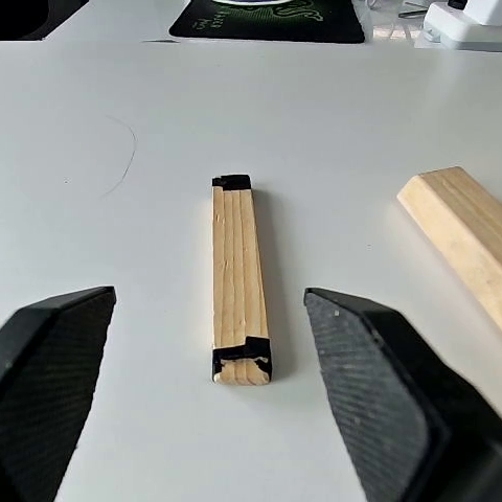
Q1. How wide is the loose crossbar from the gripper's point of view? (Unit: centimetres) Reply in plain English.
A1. Looks like 2.4 cm.

